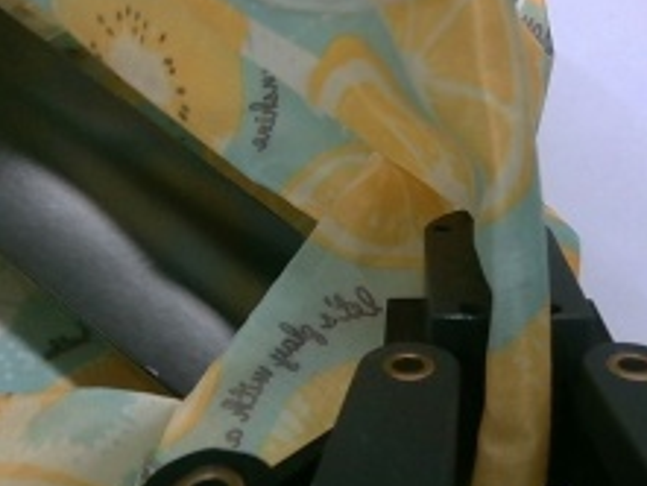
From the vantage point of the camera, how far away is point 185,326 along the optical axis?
0.474 feet

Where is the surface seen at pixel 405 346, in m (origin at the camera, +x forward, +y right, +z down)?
(0.075, 0.010, 0.012)

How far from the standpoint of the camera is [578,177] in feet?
0.791

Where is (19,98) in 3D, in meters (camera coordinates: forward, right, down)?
(0.175, -0.077, -0.037)

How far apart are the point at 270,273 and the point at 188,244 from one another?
0.069 ft

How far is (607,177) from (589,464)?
0.202m

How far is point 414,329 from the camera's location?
86 millimetres

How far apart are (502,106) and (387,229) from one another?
0.049 meters

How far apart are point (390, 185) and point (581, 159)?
14.8 cm

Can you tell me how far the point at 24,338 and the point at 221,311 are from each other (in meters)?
0.085

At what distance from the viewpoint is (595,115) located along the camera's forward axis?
0.254 meters

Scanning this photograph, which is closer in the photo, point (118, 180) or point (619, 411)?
point (619, 411)

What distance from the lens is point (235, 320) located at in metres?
0.145

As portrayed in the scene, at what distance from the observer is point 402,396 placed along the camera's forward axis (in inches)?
2.58

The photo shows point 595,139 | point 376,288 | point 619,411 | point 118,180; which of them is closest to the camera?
point 619,411

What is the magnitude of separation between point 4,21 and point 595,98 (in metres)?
0.215

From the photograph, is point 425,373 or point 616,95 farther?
point 616,95

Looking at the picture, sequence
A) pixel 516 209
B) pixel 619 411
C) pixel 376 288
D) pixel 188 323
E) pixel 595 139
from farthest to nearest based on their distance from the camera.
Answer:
pixel 595 139 → pixel 188 323 → pixel 376 288 → pixel 516 209 → pixel 619 411

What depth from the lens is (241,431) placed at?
120mm

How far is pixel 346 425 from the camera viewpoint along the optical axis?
0.062 meters

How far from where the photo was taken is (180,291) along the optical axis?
0.490 ft

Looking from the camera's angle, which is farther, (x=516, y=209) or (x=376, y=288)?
(x=376, y=288)

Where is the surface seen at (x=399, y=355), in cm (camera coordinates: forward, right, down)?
(7.3, 0.9, 1.3)
